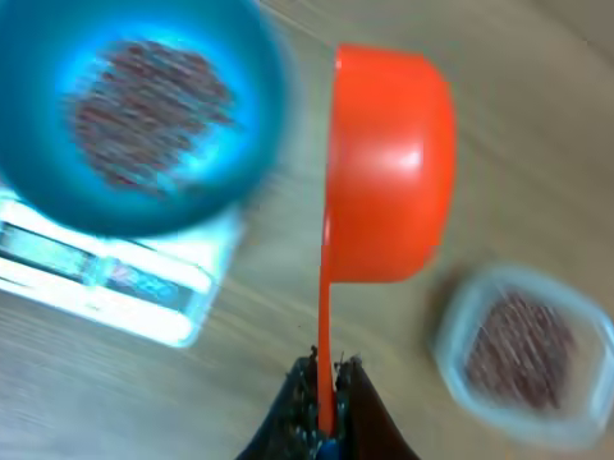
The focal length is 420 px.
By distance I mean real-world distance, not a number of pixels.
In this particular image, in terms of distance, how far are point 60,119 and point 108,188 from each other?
0.168ft

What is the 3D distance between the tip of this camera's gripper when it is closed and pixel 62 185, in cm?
23.0

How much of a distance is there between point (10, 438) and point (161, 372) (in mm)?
108

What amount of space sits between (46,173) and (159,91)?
8.8 centimetres

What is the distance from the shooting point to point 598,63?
0.413 m

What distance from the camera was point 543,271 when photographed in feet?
1.319

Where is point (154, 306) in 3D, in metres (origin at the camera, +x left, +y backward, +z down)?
(0.112, -0.314, 0.056)

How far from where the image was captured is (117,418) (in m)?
0.326

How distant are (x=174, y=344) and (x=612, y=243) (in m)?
0.446

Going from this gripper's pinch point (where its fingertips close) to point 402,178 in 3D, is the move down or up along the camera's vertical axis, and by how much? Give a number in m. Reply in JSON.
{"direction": "up", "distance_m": 0.046}

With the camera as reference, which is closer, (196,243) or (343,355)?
(196,243)

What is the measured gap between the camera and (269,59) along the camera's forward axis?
25.7 cm

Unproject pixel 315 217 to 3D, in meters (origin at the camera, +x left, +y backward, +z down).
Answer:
(-0.008, -0.355, -0.010)

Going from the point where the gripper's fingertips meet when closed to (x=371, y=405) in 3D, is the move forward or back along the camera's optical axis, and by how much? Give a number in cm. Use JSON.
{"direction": "back", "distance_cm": 2.5}

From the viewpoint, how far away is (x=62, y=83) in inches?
10.81

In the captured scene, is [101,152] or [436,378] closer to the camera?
[101,152]

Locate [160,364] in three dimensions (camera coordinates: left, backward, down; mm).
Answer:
(113, -332, 105)

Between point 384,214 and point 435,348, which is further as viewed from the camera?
point 435,348

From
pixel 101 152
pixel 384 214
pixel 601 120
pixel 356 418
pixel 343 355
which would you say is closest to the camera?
pixel 356 418

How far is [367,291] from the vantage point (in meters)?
0.365

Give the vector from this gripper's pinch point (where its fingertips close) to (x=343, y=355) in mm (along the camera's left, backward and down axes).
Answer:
(-25, -266, 75)

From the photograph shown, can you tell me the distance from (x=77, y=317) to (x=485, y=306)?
1.054ft

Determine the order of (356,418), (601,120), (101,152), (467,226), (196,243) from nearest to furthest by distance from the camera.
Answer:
(356,418) < (101,152) < (196,243) < (467,226) < (601,120)

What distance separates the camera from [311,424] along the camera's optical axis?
0.065 meters

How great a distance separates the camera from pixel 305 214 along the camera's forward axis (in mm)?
353

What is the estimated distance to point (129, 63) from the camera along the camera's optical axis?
0.284 meters

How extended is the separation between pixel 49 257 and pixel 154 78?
5.64 inches
